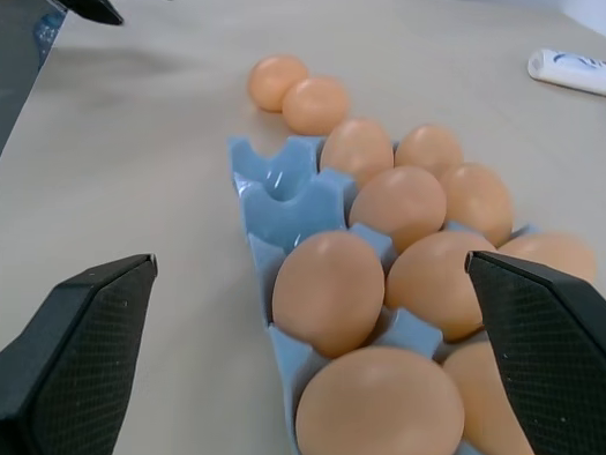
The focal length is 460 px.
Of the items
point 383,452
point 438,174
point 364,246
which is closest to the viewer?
point 383,452

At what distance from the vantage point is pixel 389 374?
0.455 feet

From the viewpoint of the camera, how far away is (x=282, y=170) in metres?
0.266

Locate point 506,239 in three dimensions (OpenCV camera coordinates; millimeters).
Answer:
(105, 6, 238)

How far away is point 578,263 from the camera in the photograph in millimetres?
204

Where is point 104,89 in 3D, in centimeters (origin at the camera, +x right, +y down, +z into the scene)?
(-15.3, -10.6, 34.5)

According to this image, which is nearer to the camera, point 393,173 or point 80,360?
point 80,360

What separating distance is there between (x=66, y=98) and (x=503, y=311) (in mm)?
336

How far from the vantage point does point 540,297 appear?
76 mm

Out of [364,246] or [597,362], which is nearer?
[597,362]

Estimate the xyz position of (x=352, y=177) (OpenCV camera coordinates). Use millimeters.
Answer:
(26, -27, 246)

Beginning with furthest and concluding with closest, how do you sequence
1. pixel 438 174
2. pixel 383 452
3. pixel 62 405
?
1. pixel 438 174
2. pixel 383 452
3. pixel 62 405

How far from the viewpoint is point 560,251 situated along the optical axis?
0.677ft

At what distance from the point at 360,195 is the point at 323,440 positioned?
0.127 m

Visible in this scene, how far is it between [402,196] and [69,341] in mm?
175

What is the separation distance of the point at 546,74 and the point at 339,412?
1.727 ft

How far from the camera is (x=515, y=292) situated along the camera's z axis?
85 mm

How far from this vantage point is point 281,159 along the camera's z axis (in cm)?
26.6

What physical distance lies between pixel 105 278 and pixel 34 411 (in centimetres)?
2.7

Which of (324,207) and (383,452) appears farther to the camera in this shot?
(324,207)

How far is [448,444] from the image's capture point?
0.131 m

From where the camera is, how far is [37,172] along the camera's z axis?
0.261 meters

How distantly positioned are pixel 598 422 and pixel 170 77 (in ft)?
1.245
